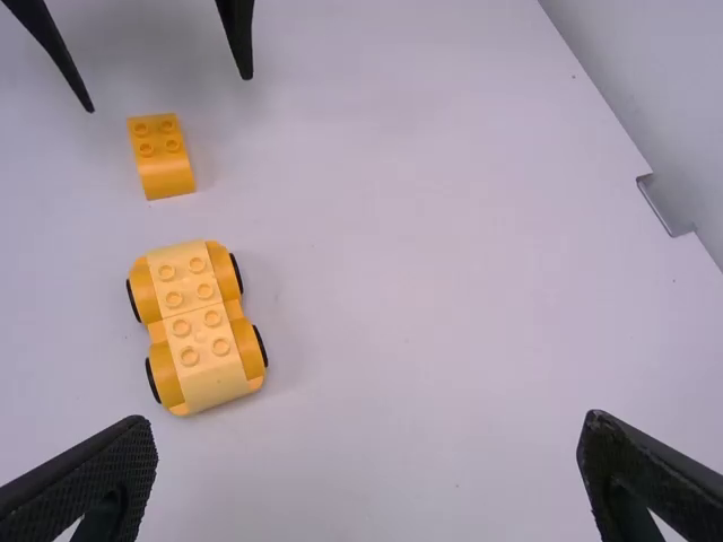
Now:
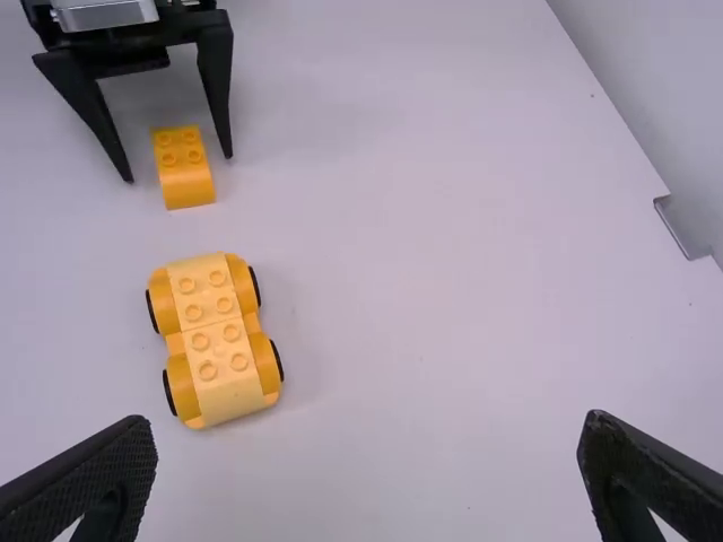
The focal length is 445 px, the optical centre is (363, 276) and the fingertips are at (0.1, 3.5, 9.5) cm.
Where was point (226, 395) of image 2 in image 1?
[209, 382]
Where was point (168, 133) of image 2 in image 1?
[145, 123]
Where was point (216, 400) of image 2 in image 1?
[199, 386]
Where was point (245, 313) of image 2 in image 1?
[227, 299]
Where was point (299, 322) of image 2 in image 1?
[283, 308]
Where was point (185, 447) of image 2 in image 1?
[173, 436]
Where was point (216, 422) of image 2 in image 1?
[200, 409]
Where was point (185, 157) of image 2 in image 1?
[163, 146]
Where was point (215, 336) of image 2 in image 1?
[196, 322]
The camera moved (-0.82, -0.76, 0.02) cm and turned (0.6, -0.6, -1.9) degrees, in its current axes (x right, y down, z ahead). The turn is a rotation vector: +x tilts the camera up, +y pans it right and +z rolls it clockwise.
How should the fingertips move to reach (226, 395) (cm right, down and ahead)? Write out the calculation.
Match in image 1: (209, 382)
Lens distortion: small
Corrected for the turn = (209, 382) rotated by (-0.6, 0.6, 1.9) degrees = (210, 381)
Disparity in x = 210 - 226 = -16 px
Pixels from centre = 210 - 363 = -153 px
Depth = (focal length * move right - pixels from centre * move ahead) / disparity = (445 * (-0.82) - (-153) * 0.02) / (-16) = (-364.9 - (-3.06)) / (-16) = -361.84 / (-16) = 22.6 cm
Right of the camera = (x - centre x) * depth / focal length = (226 - 363) * 22.6 / 445 = -7.0 cm
Down from the camera = (y - centre y) * depth / focal length = (395 - 276) * 22.6 / 445 = 6.0 cm
From the fingertips = (right, down, depth) - fingertips = (-7.0, 6.0, 22.6) - (0.1, 3.5, 9.5) = (-7.1, 2.5, 13.1) cm
Between the fingers? no
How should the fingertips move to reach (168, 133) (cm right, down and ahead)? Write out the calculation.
Match in image 1: (145, 123)
Lens distortion: small, but the parallax is too slight for a reliable depth
Depth by eye ≈ 29.1 cm
Right of the camera = (x - centre x) * depth / focal length = (168 - 363) * 29.1 / 445 = -12.8 cm
Down from the camera = (y - centre y) * depth / focal length = (133 - 276) * 29.1 / 445 = -9.4 cm
From the fingertips = (right, down, depth) - fingertips = (-12.8, -9.4, 29.1) - (0.1, 3.5, 9.5) = (-12.9, -12.9, 19.6) cm
Between the fingers? no
